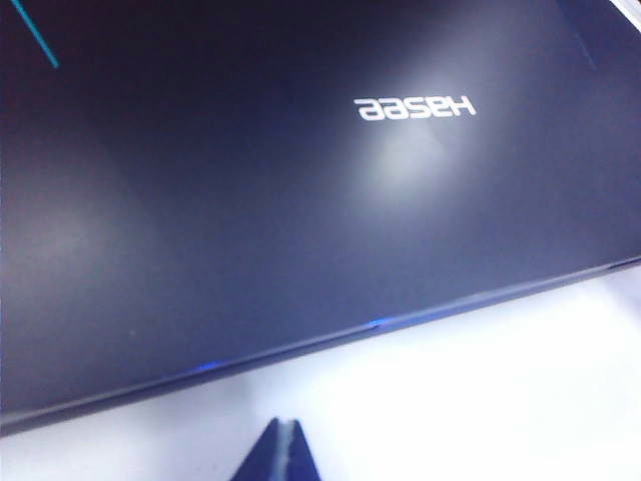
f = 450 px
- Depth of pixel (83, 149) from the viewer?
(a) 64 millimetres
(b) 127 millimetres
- (b) 127 millimetres
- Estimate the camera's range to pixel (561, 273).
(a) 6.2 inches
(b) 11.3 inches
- (a) 6.2 inches
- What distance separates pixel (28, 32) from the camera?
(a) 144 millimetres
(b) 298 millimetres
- (a) 144 millimetres
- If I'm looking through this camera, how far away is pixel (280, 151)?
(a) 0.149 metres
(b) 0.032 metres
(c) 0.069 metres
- (a) 0.149 metres
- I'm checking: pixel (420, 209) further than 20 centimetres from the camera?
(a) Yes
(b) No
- (b) No
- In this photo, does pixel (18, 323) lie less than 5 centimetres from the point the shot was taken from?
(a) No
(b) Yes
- (a) No
